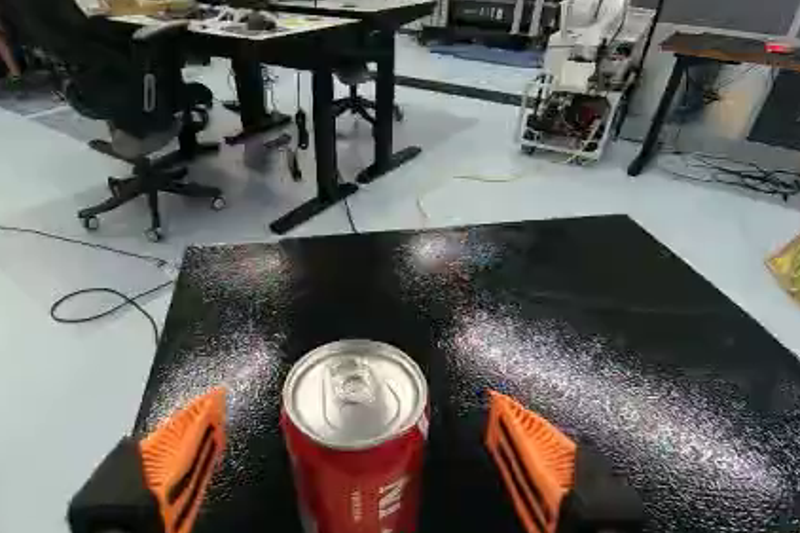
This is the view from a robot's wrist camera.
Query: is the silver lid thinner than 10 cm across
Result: yes
